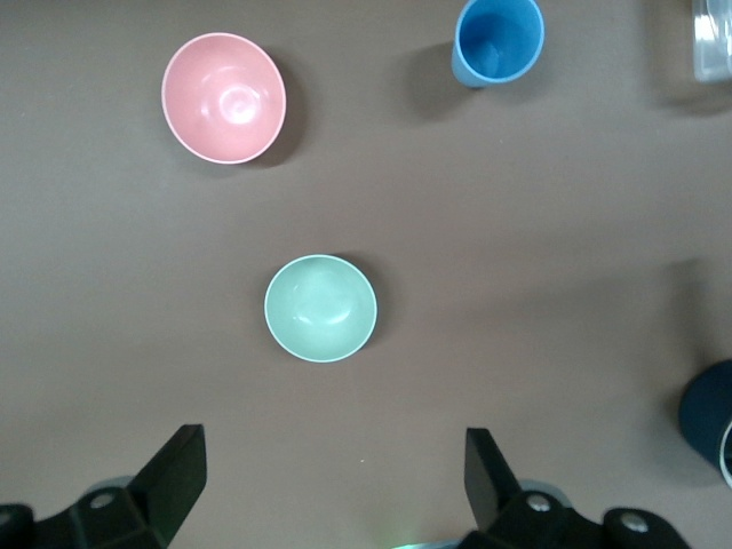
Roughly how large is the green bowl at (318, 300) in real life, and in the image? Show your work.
True size ~ 13.9 cm
Edge pixels: (264, 308), (376, 308)
Size in the image = 376 - 264 = 112 px
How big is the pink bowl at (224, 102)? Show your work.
True size ~ 13.5 cm
Edge pixels: (223, 33), (223, 162)
Size in the image = 162 - 33 = 129 px
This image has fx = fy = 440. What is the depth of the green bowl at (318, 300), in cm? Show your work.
Depth = focal length * true size / size in the image = 440 * 13.9 / 112 = 54.6 cm
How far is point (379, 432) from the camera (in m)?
0.631
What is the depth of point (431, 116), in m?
0.533
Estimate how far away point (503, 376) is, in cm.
60.9
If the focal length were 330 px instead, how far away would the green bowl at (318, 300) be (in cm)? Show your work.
Depth = focal length * true size / size in the image = 330 * 13.9 / 112 = 41.0 cm
